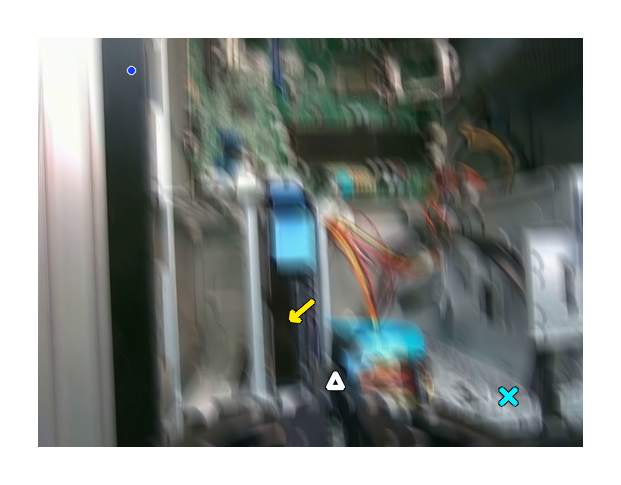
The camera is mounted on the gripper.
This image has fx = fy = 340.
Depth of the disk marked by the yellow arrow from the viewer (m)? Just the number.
0.179
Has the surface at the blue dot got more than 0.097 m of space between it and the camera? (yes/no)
yes
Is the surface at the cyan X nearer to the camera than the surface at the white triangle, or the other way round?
surface at the white triangle
